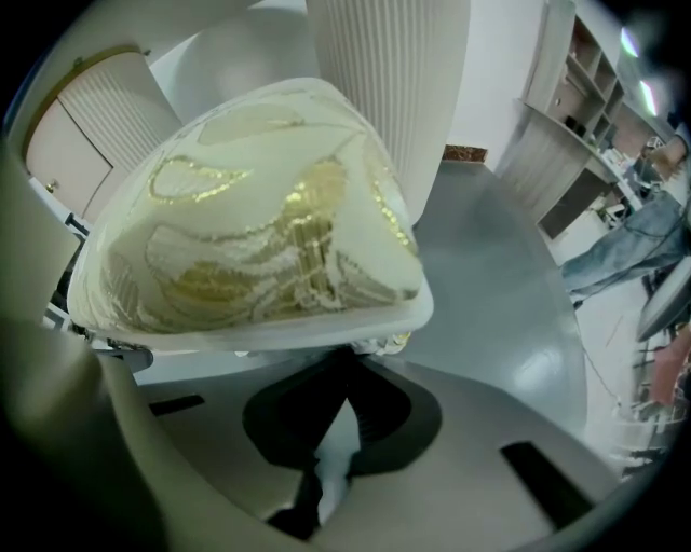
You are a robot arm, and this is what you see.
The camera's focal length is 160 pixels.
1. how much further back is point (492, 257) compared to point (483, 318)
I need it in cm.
8.0 centimeters.
